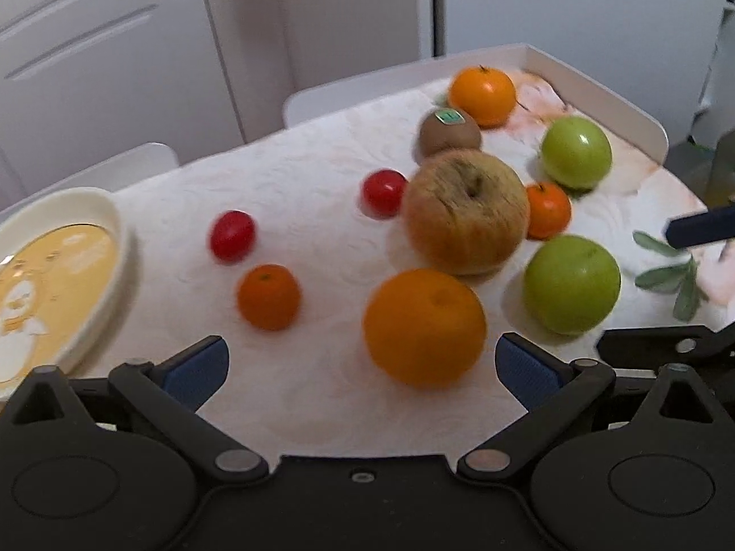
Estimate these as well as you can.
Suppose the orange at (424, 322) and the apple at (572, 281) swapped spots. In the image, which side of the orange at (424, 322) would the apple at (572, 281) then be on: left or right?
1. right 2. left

2. left

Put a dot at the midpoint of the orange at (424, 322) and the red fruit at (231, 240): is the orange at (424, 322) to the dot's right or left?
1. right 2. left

1. right

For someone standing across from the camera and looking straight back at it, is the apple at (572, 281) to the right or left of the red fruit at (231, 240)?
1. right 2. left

2. left

